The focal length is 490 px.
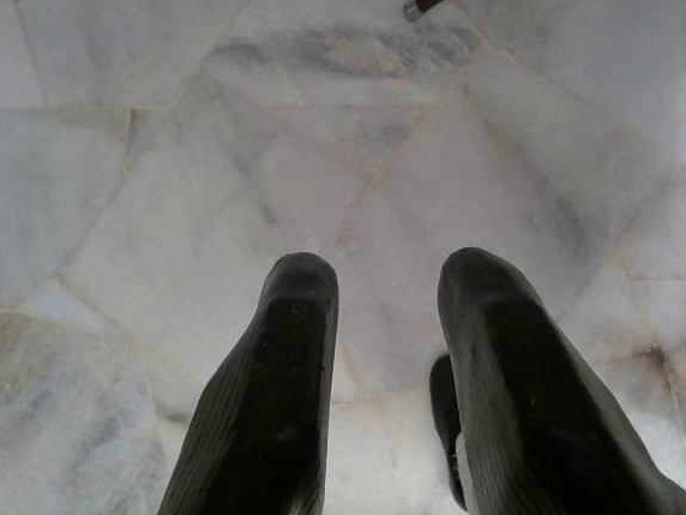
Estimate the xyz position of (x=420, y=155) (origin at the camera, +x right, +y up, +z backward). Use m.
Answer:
(0.108, 0.140, -0.676)

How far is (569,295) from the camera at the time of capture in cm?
63.4

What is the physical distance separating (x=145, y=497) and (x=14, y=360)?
0.287m

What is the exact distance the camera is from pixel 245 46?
0.732m

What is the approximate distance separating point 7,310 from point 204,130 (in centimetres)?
40.9

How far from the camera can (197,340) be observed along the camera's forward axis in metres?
0.710

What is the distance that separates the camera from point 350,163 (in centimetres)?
69.0

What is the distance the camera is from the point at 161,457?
70.7 centimetres

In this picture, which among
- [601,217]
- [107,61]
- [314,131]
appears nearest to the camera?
[601,217]

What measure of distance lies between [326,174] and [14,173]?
51.0 centimetres

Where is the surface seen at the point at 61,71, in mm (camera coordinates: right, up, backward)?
(-457, 302, -804)

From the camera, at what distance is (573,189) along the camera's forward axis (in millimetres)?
643

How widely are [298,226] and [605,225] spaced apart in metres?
0.413

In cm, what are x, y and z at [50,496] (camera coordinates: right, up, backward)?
(-42.4, -34.7, -73.3)

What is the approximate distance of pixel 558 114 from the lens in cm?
65.3

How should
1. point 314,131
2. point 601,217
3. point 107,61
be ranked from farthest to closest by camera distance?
point 107,61
point 314,131
point 601,217

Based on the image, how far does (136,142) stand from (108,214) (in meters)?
0.117

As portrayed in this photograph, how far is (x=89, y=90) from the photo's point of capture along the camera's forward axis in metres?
0.785

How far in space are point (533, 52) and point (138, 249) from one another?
63.1 cm

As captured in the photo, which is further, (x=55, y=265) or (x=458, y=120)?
(x=55, y=265)

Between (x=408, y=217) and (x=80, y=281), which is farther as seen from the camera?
(x=80, y=281)

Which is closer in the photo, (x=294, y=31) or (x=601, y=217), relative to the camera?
(x=601, y=217)

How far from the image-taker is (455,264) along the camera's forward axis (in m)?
0.104
